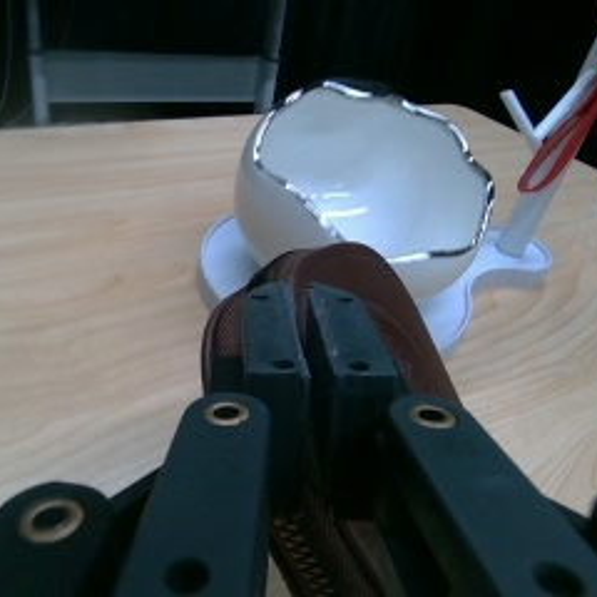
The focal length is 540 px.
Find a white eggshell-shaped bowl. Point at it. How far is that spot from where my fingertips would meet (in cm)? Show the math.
Where the fingertips would meet: at (290, 334), depth ≈ 11.4 cm
White eggshell-shaped bowl: at (359, 172), depth ≈ 34.4 cm
Forward = object depth - fingertip depth = 34.4 - 11.4 = 23.0 cm
Right of the fingertips ≈ 6.4 cm
Down from the fingertips ≈ -8.8 cm
Distance = √(forward² + right² + down²) = √(23.0² + 6.4² + (-8.8)²) = 25.4 cm
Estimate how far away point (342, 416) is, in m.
0.079
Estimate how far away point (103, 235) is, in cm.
35.7
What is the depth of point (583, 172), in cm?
57.8
